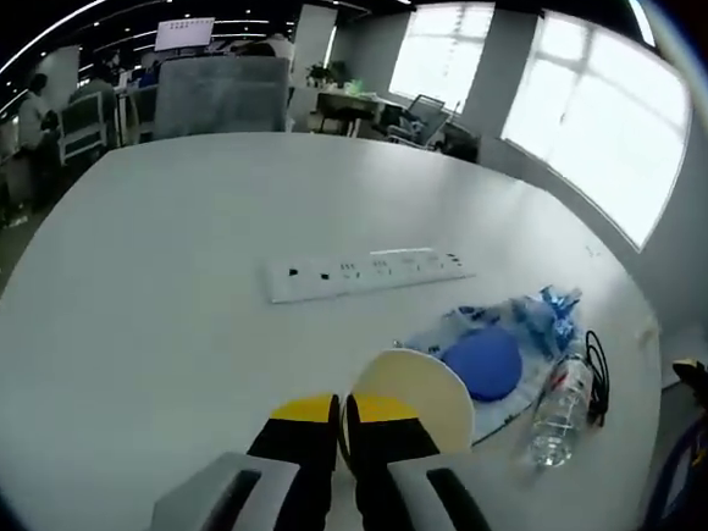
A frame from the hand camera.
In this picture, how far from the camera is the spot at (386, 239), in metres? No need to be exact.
roughly 0.34 metres
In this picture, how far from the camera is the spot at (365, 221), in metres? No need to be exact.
roughly 0.37 metres
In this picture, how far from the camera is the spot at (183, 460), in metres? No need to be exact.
roughly 0.12 metres
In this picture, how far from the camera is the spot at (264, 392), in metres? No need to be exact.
roughly 0.17 metres
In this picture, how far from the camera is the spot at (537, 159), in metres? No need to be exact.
roughly 1.82 metres
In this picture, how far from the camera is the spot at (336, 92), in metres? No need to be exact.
roughly 2.53 metres
